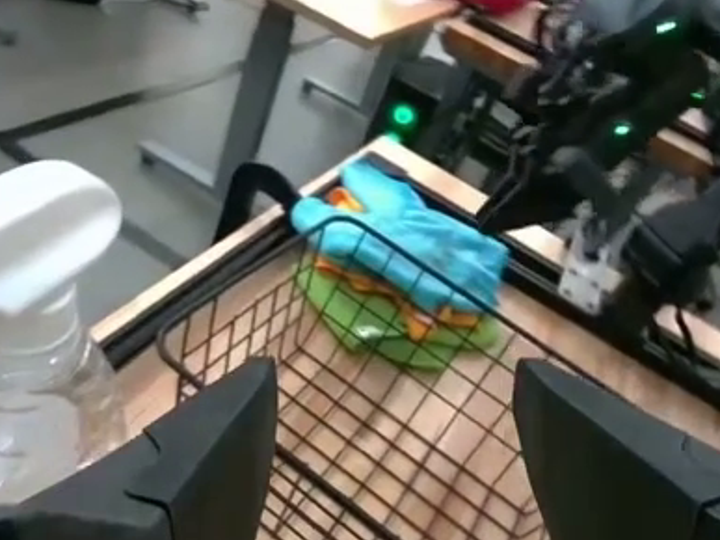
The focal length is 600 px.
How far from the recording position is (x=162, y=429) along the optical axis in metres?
0.07

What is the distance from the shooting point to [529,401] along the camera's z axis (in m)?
0.10

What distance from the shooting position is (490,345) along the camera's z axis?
63.2cm

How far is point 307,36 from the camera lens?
3.57 metres

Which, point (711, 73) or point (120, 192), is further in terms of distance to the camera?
point (120, 192)

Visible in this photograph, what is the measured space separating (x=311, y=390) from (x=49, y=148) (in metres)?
1.89

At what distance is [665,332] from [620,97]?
380 millimetres

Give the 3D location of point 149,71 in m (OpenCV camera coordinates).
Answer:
(-0.930, -0.874, 2.656)

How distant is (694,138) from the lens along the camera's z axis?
161.1 cm

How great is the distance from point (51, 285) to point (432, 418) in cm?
40.9

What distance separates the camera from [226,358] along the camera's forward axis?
0.49 m

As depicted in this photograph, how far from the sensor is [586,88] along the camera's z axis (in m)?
0.46

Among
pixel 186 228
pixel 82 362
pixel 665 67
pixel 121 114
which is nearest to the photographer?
pixel 82 362

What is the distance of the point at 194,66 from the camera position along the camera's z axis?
2.86m

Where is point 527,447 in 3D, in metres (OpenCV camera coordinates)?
(0.027, 0.029, 0.098)

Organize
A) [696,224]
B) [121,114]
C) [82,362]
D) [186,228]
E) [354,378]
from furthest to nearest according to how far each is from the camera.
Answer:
1. [121,114]
2. [186,228]
3. [696,224]
4. [354,378]
5. [82,362]

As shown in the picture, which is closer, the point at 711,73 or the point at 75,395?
the point at 75,395

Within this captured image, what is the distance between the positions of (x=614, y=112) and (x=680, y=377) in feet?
1.25

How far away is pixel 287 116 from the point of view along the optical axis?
9.138ft

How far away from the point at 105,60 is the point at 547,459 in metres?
2.91

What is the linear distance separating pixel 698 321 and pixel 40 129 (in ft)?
6.87

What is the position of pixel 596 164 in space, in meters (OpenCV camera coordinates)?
(0.170, -0.076, 0.439)

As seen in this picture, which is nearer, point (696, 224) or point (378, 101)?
point (696, 224)
